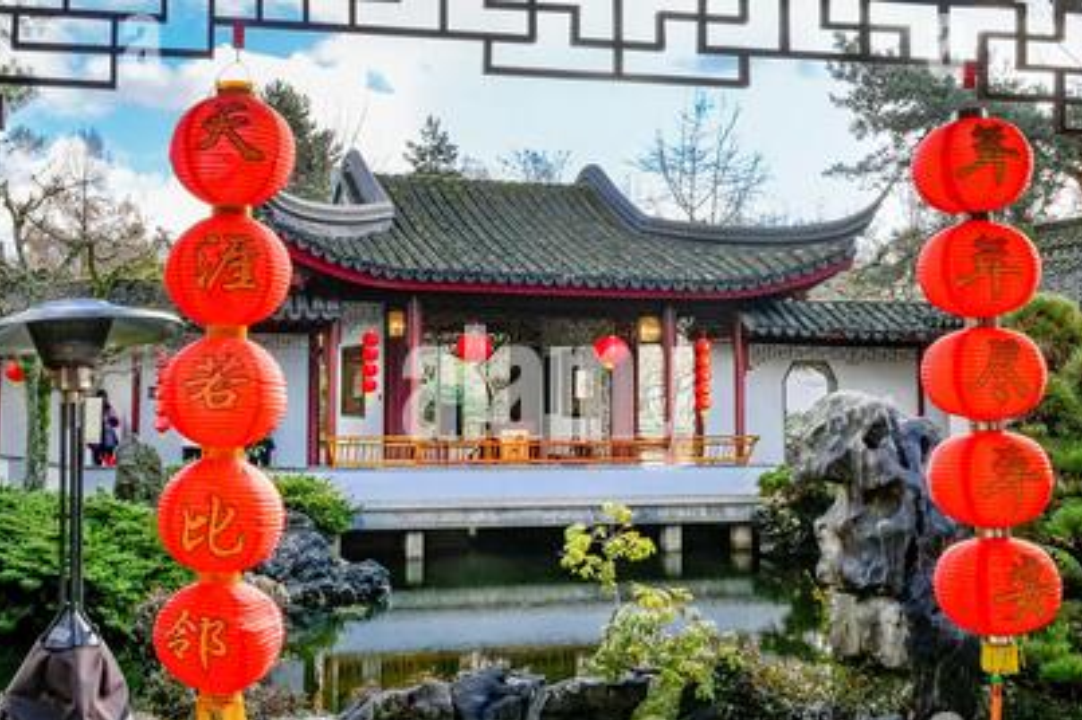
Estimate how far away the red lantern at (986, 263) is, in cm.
303.7
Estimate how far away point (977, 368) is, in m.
2.982
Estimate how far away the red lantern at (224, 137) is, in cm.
273.2
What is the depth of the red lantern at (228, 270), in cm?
271.9
